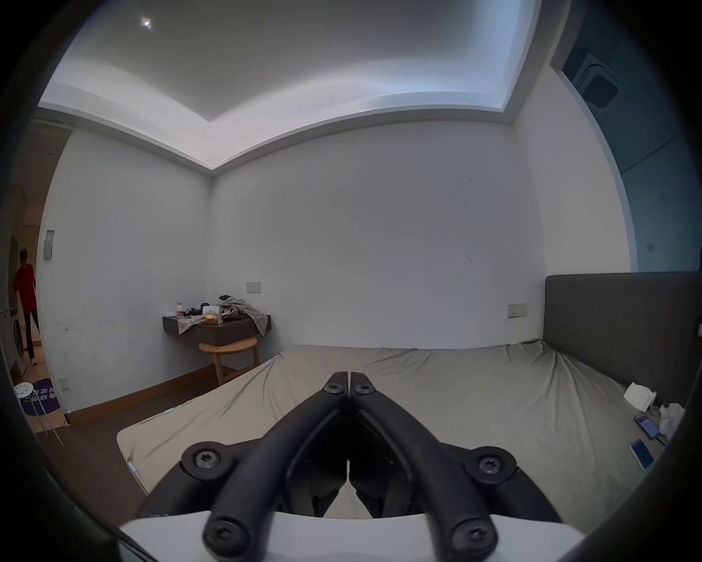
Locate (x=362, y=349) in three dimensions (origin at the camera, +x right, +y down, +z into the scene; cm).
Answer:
(8.3, 49.7, 149.0)

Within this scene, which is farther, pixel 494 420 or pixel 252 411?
pixel 252 411

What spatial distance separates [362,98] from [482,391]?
2312 millimetres

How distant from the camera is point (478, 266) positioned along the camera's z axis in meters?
1.290

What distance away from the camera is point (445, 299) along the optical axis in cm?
136.0

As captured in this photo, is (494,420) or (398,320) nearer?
(494,420)

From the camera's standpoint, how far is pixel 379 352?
1.392m

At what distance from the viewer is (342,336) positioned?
1.565m

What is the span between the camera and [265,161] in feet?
5.858

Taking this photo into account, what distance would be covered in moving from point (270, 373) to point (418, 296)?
3.559 ft

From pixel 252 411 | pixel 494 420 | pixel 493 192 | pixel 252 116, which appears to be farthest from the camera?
pixel 252 116

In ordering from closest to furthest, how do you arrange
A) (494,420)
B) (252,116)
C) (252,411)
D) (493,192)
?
(494,420) < (252,411) < (493,192) < (252,116)

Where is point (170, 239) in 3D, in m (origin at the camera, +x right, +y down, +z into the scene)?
(-1.820, -0.433, 1.545)

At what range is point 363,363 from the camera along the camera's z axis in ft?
4.026

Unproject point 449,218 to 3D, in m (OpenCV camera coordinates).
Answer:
(0.707, -0.459, 1.343)

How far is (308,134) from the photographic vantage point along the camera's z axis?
5.124 feet

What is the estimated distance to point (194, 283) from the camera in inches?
73.03

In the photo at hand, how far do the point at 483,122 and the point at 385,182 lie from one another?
112.4 centimetres

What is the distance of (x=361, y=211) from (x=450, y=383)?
4.228 feet

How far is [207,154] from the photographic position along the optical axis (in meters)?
1.769

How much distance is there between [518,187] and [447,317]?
3.893ft

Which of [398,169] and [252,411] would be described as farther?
[398,169]

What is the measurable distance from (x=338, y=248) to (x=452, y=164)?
1120 mm
